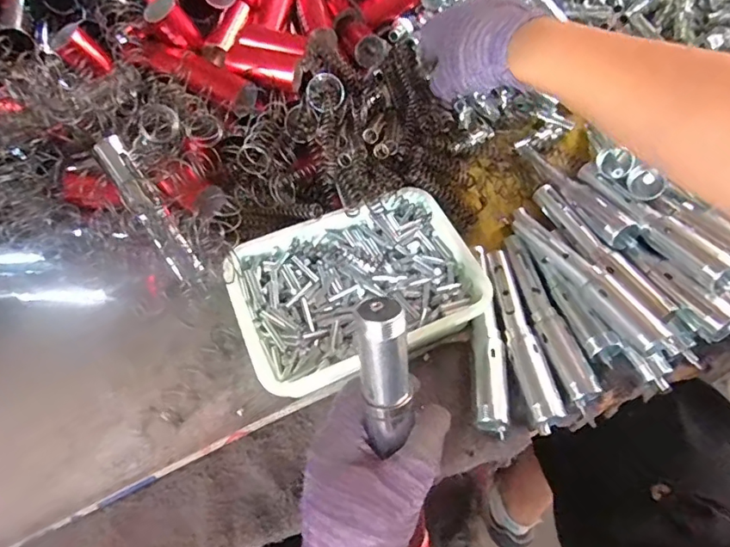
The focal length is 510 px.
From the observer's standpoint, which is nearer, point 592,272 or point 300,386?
point 300,386

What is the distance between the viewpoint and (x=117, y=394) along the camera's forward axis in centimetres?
37.1

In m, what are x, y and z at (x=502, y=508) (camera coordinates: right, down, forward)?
(0.202, 0.347, 0.752)

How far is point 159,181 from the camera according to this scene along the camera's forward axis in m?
0.396

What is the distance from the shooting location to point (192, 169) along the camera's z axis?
397mm

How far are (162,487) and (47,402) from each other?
4.30 inches

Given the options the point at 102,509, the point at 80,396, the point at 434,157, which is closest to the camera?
the point at 102,509

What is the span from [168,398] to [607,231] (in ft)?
1.151

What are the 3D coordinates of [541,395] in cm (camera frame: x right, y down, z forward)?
(12.2, 8.4, 35.3)

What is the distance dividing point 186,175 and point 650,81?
1.070 feet

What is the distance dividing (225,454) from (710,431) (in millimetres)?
427

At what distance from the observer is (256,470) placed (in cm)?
34.3

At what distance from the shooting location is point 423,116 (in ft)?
1.482

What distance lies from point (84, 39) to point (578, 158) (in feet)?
1.459

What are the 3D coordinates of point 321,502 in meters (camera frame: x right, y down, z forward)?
(-0.024, 0.126, 0.281)

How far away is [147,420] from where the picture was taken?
0.359 m

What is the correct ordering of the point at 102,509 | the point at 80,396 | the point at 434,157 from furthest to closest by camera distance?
1. the point at 434,157
2. the point at 80,396
3. the point at 102,509

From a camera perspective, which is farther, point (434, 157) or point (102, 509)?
point (434, 157)

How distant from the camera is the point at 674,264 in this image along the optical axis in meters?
0.370

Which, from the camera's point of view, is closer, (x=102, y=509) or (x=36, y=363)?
(x=102, y=509)

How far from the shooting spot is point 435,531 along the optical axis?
813mm

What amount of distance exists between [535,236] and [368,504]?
0.245 metres

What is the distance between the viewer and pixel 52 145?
0.406m
